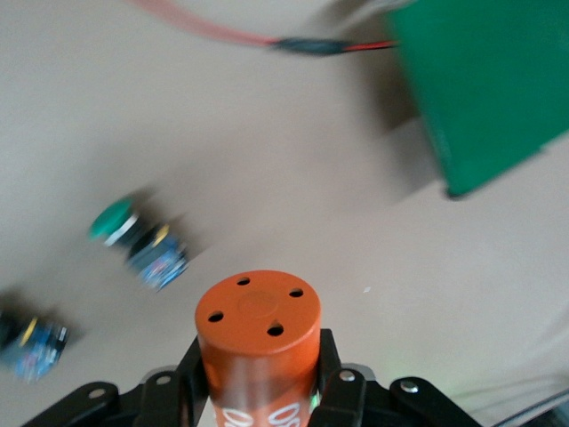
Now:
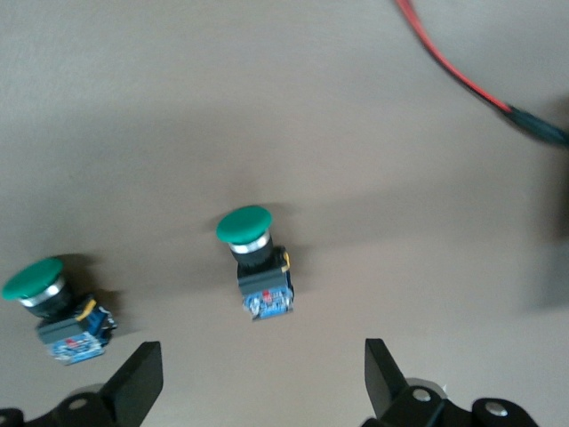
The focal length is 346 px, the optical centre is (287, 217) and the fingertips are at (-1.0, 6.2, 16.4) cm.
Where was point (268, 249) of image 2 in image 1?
[139, 228]
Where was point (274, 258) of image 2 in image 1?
[153, 232]
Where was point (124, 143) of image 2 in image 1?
out of view
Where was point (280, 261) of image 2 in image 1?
[157, 233]
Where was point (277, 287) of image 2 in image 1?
[163, 256]
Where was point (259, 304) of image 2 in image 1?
[158, 274]
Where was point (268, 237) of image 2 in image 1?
[137, 217]
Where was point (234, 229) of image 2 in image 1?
[101, 225]
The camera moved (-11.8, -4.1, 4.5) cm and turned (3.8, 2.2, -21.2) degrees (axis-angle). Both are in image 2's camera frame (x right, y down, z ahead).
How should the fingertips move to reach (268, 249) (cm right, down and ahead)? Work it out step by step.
Same point in image 1: (139, 228)
Lens distortion: small
With the camera's turn undone = (139, 228) rotated by (-3.8, -2.2, 21.2) degrees = (125, 193)
Parallax in x = 125 - 268 = -143 px
Pixels from centre = 125 - 287 = -162 px
Depth = (focal length * move right - pixels from centre * move ahead) / parallax = (346 * (-11.8) - (-162) * 4.5) / (-143) = (-4082.8 - (-729)) / (-143) = -3353.8 / (-143) = 23.5 cm
Right of the camera = (x - centre x) * depth / focal length = (268 - 287) * 23.5 / 346 = -1.3 cm
Down from the camera = (y - centre y) * depth / focal length = (249 - 217) * 23.5 / 346 = 2.2 cm
Offset = (right, down, depth) - fingertips = (-1.3, 2.2, 23.5) - (-1.0, 6.2, 16.4) = (-0.3, -4.0, 7.1) cm
Is that point where the fingertips would close? no
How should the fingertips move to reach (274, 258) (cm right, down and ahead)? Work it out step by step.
Same point in image 1: (153, 232)
Lens distortion: small
With the camera's turn undone = (153, 232) rotated by (-3.8, -2.2, 21.2) degrees = (137, 202)
Parallax in x = 137 - 274 = -137 px
Pixels from centre = 137 - 287 = -150 px
Depth = (focal length * move right - pixels from centre * move ahead) / parallax = (346 * (-11.8) - (-150) * 4.5) / (-137) = (-4082.8 - (-675)) / (-137) = -3407.8 / (-137) = 24.9 cm
Right of the camera = (x - centre x) * depth / focal length = (274 - 287) * 24.9 / 346 = -0.9 cm
Down from the camera = (y - centre y) * depth / focal length = (258 - 217) * 24.9 / 346 = 3.0 cm
Offset = (right, down, depth) - fingertips = (-0.9, 3.0, 24.9) - (-1.0, 6.2, 16.4) = (0.1, -3.2, 8.5) cm
Is that point where the fingertips would close? no
